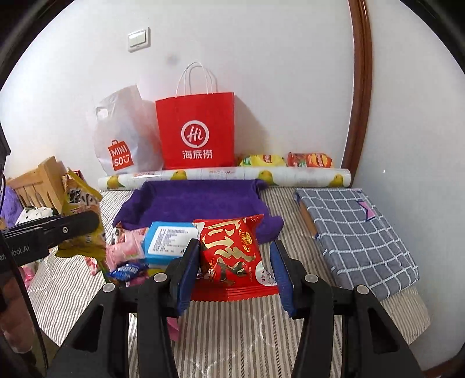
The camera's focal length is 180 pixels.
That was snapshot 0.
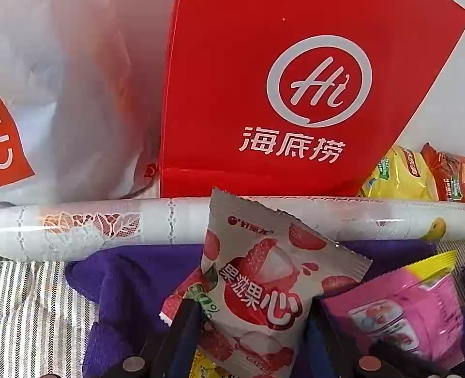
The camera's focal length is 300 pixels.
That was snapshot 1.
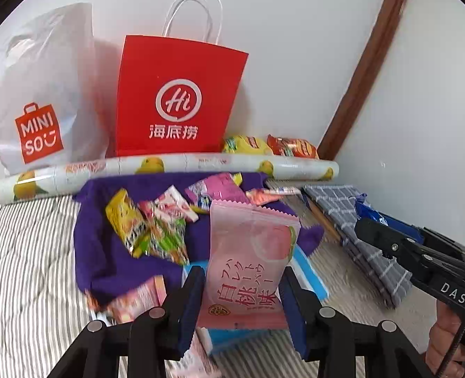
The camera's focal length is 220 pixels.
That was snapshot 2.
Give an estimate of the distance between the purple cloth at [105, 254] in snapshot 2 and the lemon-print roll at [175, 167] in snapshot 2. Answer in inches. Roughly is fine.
8 inches
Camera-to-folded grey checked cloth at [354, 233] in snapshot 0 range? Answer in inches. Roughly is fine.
13 inches
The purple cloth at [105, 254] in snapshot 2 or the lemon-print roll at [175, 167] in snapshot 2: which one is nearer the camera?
the purple cloth
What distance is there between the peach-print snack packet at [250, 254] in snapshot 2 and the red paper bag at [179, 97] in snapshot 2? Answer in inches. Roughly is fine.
13 inches
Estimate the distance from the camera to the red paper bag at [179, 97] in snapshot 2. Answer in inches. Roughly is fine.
14 inches
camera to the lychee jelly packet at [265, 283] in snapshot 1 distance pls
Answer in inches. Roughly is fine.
4 inches
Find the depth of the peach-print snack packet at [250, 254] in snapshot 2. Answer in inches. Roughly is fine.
4 inches
